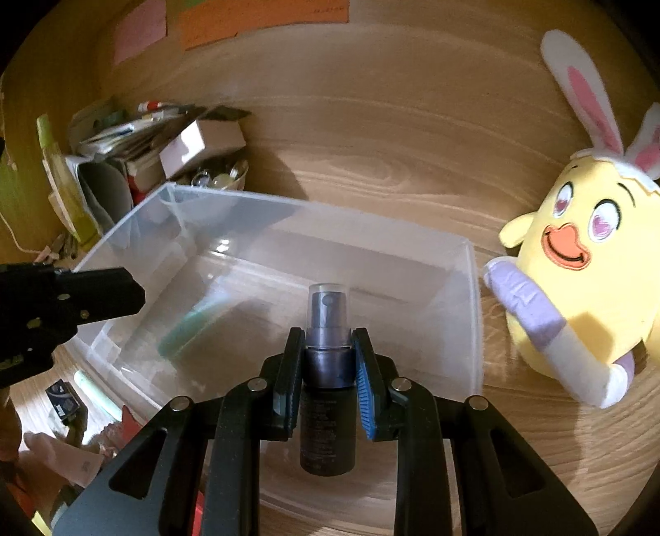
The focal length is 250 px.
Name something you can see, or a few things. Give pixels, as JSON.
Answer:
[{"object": "yellow plush chick", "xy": [578, 280]}]

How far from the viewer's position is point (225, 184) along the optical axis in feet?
0.76

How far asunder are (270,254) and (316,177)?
112 millimetres

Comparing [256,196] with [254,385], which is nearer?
[254,385]

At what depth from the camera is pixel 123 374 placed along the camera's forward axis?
14.7cm

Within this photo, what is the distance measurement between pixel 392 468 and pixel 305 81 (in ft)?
1.04

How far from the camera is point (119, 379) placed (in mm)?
143

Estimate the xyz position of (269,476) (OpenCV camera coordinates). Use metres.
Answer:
(-0.033, 0.121, 0.114)

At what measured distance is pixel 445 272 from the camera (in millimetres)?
168

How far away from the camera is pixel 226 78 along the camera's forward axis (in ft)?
0.68

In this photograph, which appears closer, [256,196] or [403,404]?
[403,404]

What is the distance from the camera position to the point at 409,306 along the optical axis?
0.654ft

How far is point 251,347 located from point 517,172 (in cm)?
27.8

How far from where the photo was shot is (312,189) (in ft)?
0.92

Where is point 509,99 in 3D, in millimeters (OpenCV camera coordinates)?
(156, -148, 134)

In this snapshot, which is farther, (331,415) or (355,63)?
(355,63)

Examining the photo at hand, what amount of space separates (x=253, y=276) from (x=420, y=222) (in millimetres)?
181

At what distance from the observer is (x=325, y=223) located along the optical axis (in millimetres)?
167
